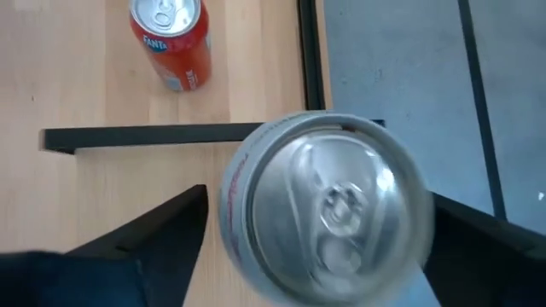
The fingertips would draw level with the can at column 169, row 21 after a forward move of 5.8 inches.
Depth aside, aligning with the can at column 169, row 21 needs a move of 3.6 inches to the left and 3.0 inches up.
